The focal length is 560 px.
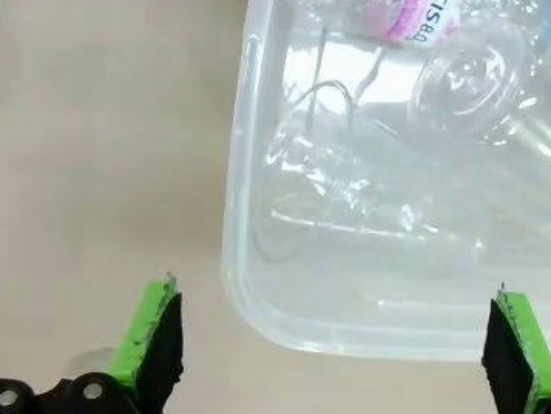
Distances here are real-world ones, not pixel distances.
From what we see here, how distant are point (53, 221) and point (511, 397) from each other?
0.310 m

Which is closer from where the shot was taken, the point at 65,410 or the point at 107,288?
the point at 65,410

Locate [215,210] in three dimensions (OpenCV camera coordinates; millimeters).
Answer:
(-40, 3, 369)

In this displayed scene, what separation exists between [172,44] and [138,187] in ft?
0.312

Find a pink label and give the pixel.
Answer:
(415, 6)

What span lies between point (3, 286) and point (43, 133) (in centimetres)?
10.8

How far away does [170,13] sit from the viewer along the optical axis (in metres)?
0.336

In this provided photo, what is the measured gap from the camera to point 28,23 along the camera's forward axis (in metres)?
0.320

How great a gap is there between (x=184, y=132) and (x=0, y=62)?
13.0cm

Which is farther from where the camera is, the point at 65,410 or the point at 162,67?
the point at 162,67

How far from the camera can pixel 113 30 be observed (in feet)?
1.090

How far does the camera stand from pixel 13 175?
13.32 inches

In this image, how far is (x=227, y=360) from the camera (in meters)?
0.395

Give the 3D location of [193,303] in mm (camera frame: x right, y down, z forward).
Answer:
(-56, 67, 380)

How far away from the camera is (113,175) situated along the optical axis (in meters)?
0.353

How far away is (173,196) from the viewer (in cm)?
36.3

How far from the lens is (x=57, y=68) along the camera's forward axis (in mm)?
331
